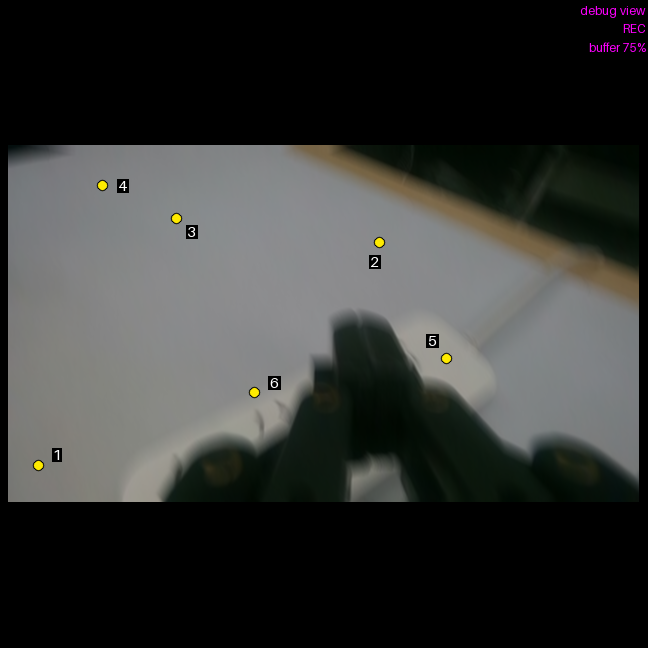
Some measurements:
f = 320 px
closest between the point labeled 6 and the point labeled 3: the point labeled 6
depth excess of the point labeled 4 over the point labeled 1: 7.8 in
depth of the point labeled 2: 13.0 in
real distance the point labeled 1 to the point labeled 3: 9.8 in
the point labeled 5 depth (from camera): 7.9 in
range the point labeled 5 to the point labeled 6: 4.9 in
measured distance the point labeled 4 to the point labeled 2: 12.8 in
